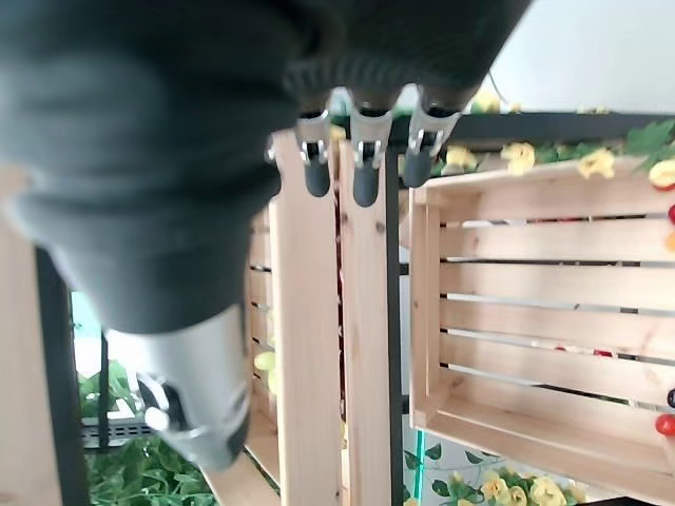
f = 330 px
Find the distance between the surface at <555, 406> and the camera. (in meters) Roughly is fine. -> 0.50m
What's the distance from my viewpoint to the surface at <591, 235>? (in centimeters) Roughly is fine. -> 49cm
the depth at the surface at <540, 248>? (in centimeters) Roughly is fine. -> 53cm
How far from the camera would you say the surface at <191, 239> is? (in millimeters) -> 54mm
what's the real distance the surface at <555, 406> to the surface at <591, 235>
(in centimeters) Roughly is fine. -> 26cm
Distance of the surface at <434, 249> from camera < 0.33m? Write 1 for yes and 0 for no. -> 0
